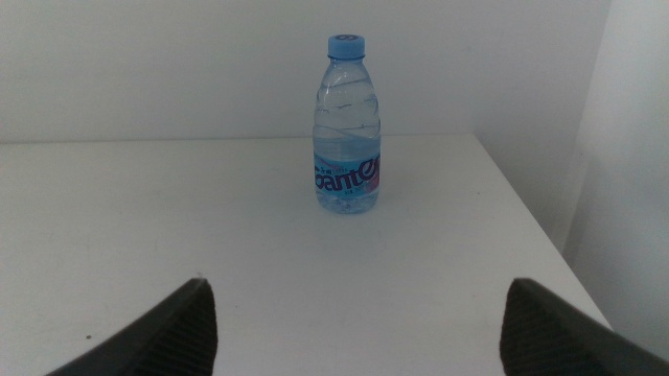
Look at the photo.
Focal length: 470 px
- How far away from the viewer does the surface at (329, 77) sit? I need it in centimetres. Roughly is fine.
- Estimated at 41 cm.
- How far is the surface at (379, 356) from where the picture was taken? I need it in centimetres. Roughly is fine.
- The depth is 31 cm.
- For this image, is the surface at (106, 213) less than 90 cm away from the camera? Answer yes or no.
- yes
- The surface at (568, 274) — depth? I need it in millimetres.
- It's 380 mm away.
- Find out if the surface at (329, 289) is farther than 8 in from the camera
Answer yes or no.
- yes
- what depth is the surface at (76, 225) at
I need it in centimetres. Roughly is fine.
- 45 cm from the camera.
